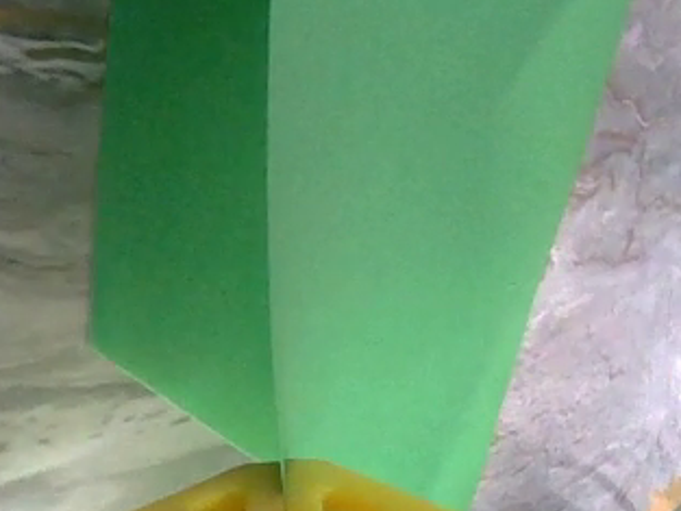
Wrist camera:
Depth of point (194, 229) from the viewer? About 0.084 metres
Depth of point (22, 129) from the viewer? About 0.077 metres
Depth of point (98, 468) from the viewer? About 0.105 metres
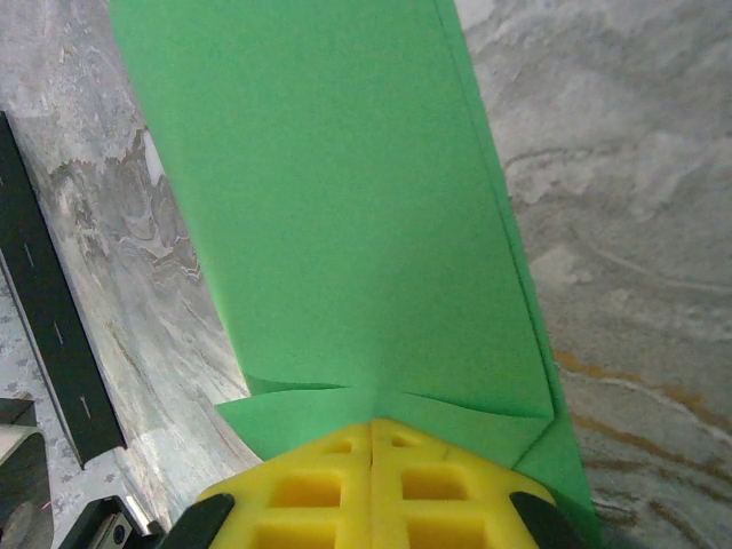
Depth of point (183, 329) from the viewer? About 0.183 metres
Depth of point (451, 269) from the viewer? About 0.067 metres
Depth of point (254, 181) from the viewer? About 0.103 metres
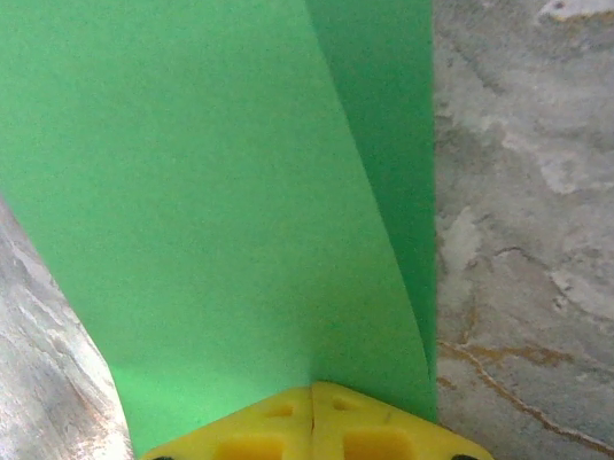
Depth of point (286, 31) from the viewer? About 0.074 metres
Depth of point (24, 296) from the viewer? About 0.171 metres
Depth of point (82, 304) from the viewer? About 0.139 metres
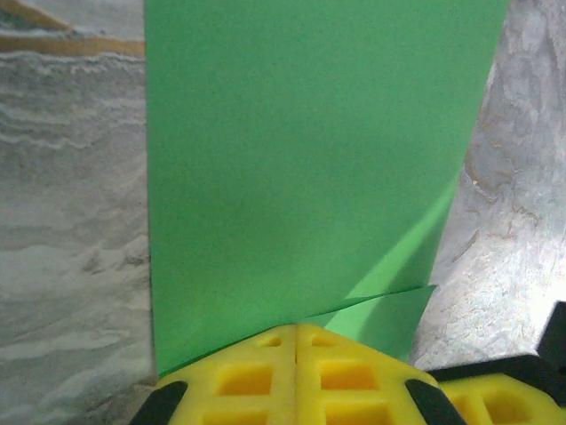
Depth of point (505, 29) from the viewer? About 0.125 metres
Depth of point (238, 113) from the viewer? About 0.066 metres
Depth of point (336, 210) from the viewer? About 0.091 metres
